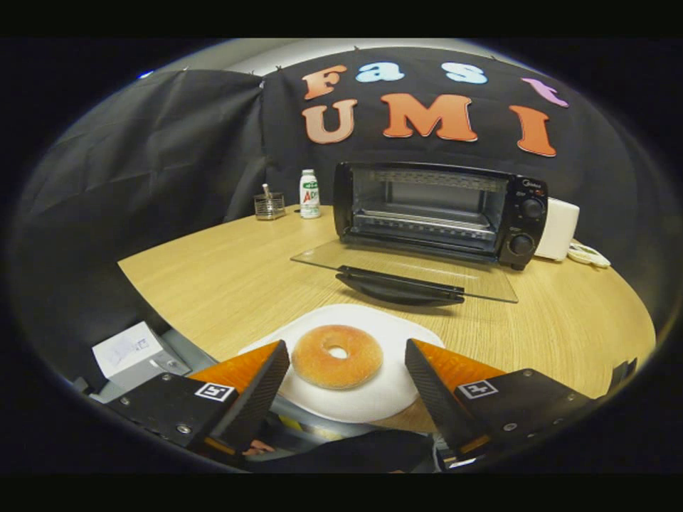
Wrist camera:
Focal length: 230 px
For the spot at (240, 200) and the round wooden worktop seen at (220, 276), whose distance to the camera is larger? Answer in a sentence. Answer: The more distant is the spot at (240, 200).
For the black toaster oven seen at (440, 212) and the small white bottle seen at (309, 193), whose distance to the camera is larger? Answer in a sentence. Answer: The more distant is the small white bottle.
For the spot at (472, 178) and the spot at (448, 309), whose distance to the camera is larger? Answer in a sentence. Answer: The more distant is the spot at (472, 178).
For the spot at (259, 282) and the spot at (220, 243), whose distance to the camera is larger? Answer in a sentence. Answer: The more distant is the spot at (220, 243).
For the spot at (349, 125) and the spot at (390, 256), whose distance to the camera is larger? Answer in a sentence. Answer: The more distant is the spot at (349, 125).
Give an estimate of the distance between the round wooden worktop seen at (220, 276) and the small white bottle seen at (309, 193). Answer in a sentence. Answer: I get 411 millimetres.
